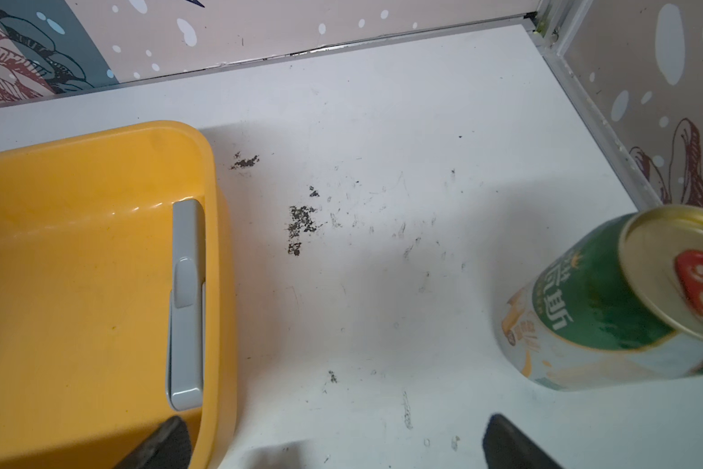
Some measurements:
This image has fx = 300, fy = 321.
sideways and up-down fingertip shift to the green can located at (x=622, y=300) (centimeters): right 11 and up 2
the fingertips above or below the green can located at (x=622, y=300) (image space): below
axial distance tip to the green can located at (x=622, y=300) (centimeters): 4
